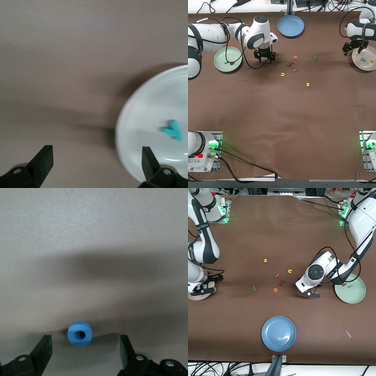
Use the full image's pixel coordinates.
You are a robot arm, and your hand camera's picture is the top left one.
### Which side would I find the beige plate at (186, 94) on relative to my fingers, left or right?
right

### In the wrist camera's image, what's the vertical gap between the beige plate at (186, 94) and the gripper's pointing direction? Answer in mm.
54 millimetres up

### Teleop check — nudging the hand 30 millimetres forward, would it still be short of the beige plate at (186, 94)? True or false?
true

